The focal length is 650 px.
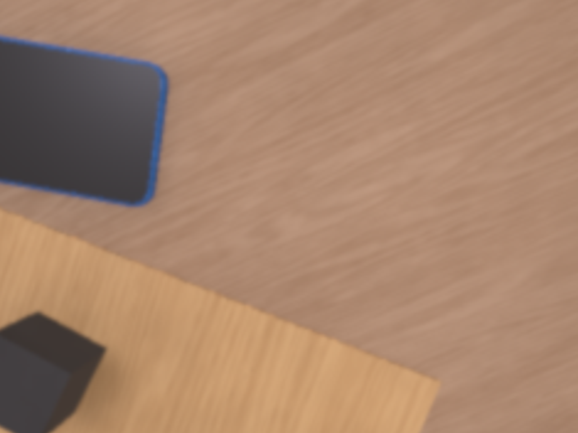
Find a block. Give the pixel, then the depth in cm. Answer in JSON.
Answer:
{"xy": [33, 377], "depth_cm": 33.5}

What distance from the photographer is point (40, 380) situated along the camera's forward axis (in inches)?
13.19

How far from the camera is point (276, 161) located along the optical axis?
356 mm

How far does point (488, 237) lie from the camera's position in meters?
0.344

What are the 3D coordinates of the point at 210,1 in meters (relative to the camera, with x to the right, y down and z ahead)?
(-0.040, -0.112, 0.353)

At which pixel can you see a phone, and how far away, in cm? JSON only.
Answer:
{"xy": [15, 111], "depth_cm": 36.5}

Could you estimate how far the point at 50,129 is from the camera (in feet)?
1.191

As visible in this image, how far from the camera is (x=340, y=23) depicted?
34.5 cm

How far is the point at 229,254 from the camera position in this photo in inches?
14.35

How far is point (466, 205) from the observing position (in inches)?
13.56

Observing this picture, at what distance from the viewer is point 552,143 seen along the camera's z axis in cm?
33.5
